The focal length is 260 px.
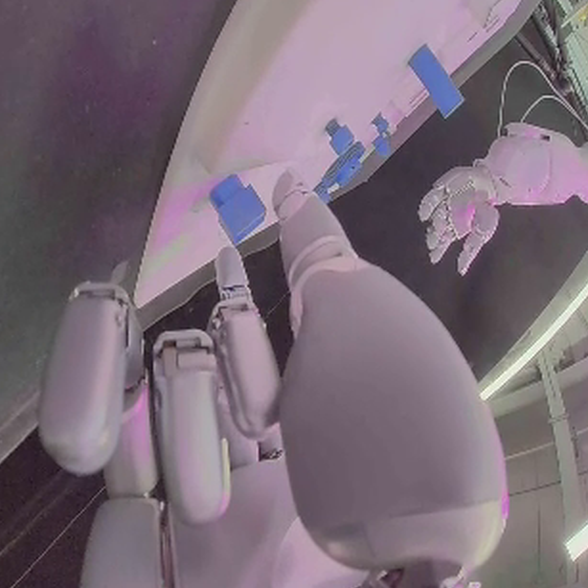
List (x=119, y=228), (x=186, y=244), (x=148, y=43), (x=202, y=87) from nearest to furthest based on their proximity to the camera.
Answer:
(x=148, y=43), (x=202, y=87), (x=119, y=228), (x=186, y=244)

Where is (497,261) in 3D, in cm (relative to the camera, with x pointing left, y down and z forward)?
(-93.3, -12.8, 96.9)

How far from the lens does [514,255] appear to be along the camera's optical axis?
37.24 inches

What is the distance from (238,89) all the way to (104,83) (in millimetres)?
35

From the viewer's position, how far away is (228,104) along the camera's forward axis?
0.066 meters

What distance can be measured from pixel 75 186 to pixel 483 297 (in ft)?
4.479

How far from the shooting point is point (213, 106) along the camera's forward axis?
0.068m

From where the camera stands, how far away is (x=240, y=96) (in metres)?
0.064

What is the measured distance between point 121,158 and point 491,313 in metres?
1.409

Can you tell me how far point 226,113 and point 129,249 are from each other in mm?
75

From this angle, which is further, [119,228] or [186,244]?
[186,244]

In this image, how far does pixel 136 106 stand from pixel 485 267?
4.251ft

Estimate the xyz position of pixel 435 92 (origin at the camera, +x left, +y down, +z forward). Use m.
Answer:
(-0.079, -0.091, 0.116)

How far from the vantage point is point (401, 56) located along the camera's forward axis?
4.19 inches

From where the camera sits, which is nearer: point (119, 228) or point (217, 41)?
point (217, 41)

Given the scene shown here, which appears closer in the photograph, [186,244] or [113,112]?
[113,112]

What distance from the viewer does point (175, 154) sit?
81 millimetres

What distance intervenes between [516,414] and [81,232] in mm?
3285

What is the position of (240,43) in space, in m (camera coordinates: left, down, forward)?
(0.014, -0.053, 0.055)

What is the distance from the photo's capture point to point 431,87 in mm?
116

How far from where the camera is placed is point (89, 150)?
5.2 cm

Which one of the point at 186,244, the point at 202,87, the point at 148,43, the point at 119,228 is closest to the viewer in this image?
the point at 148,43

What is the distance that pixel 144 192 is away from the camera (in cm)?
8.6
